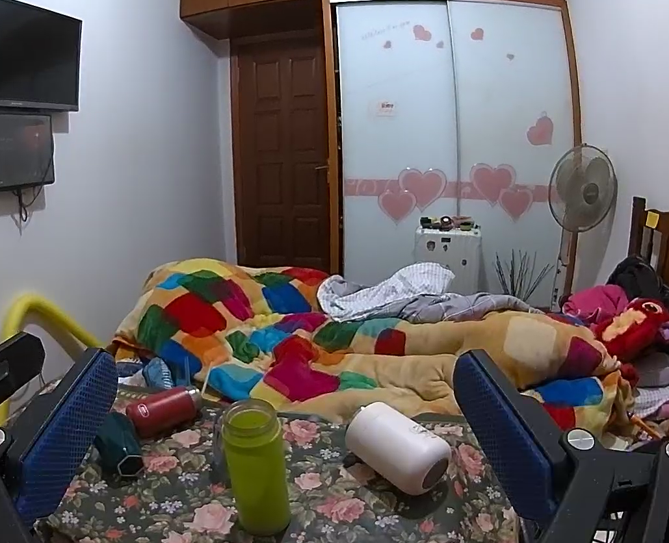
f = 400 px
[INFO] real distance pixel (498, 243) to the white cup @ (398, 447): 2.1m
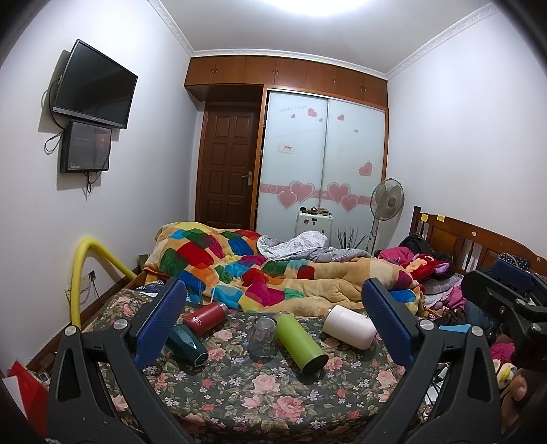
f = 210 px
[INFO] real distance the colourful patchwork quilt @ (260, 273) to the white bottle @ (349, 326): 0.5m
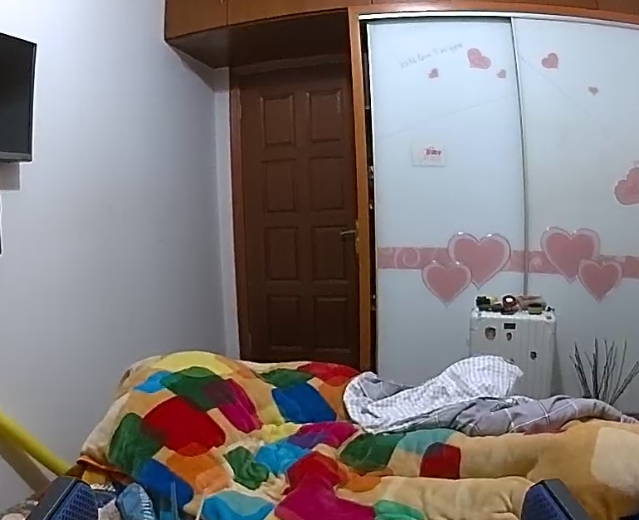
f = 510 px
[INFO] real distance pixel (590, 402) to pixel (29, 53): 2.0m
